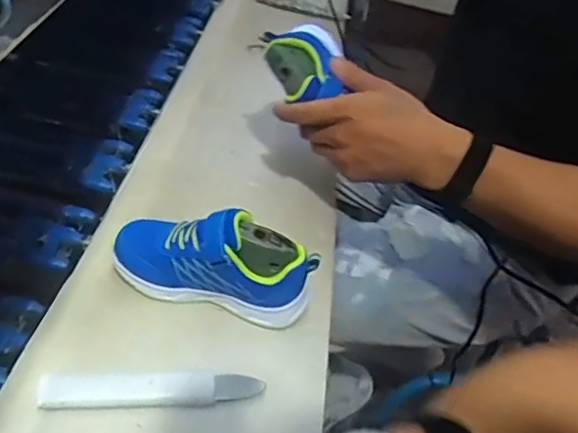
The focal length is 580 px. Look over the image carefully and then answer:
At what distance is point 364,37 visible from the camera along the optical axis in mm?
1729

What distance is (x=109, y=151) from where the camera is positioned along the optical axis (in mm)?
760

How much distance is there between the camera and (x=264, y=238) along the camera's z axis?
1.595 feet

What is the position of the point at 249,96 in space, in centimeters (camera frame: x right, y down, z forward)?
(-5.4, -16.7, 78.9)

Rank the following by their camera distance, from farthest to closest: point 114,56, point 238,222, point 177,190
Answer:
point 114,56, point 177,190, point 238,222

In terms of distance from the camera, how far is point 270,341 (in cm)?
50.2

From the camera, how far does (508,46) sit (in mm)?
895

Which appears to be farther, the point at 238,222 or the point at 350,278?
the point at 350,278

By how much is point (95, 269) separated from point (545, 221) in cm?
40.5

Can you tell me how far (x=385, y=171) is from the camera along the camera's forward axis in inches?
21.72

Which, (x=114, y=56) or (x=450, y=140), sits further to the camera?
(x=114, y=56)

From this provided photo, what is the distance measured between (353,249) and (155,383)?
1.285 feet

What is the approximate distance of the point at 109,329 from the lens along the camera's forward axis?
48.8cm

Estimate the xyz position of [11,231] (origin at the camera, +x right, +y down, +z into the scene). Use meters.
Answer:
(-0.312, 0.017, 0.619)

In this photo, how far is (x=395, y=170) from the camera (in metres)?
0.55

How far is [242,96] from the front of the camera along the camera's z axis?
0.78 meters

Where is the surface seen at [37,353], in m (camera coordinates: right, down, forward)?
(-0.205, 0.112, 0.456)

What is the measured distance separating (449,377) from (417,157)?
561mm

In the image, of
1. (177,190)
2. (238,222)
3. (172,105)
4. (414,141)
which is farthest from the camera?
(172,105)

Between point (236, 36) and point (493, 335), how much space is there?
1.943 ft

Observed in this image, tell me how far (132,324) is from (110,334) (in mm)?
21

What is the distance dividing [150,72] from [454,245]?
1.819ft

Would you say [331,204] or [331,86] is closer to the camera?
[331,86]
